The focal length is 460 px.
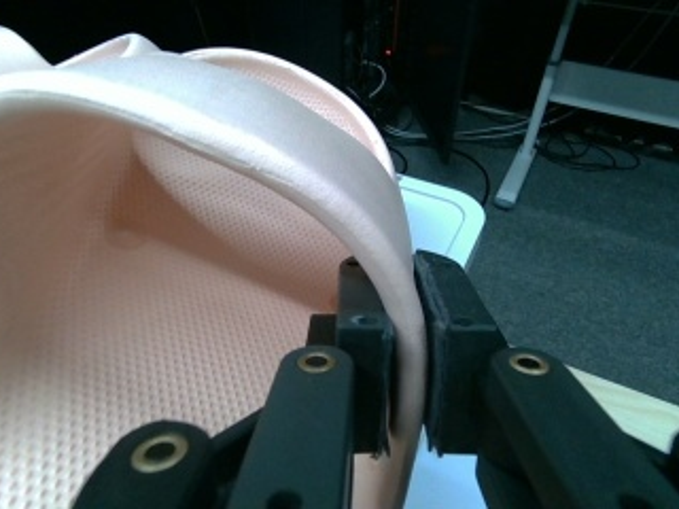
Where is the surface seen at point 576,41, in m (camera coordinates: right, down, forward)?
(0.818, -0.738, 1.568)

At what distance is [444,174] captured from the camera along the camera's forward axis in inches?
69.20

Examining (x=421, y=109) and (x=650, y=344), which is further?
(x=421, y=109)

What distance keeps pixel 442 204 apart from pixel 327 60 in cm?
135.4

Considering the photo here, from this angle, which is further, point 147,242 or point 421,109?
point 421,109

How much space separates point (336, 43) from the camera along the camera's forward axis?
1.41m

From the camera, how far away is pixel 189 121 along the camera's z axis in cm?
7.2

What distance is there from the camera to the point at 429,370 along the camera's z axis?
0.08 metres

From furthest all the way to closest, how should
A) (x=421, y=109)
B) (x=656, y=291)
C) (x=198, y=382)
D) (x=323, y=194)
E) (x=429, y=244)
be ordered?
(x=421, y=109), (x=656, y=291), (x=429, y=244), (x=198, y=382), (x=323, y=194)

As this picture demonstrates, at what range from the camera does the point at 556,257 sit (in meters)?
1.42

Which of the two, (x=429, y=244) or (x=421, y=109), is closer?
(x=429, y=244)

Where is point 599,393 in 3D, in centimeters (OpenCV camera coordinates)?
(20.7, 11.1, 36.0)

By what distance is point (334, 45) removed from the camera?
1.41m

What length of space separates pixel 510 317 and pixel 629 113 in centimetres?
91.7

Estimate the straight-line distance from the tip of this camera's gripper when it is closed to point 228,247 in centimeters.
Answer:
8.0

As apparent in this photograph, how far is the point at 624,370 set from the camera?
45.34 inches

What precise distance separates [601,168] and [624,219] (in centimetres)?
31.8

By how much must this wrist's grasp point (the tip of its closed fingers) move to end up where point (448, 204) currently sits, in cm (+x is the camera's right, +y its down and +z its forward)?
(4.4, -3.4, 12.0)

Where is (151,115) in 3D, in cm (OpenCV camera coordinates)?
(-2.9, -2.2, 7.3)

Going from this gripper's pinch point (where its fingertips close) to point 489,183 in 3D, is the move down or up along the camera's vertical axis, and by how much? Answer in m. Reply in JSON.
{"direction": "up", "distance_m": 0.276}

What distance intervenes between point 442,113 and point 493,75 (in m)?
0.61

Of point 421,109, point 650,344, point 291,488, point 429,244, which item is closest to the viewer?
point 291,488

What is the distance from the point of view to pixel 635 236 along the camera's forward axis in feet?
4.89

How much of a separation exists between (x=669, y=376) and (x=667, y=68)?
108.0cm

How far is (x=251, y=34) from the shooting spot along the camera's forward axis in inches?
57.02

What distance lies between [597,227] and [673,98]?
0.49 m

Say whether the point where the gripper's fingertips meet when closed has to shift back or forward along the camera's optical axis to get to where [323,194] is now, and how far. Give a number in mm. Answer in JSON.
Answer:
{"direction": "back", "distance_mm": 36}
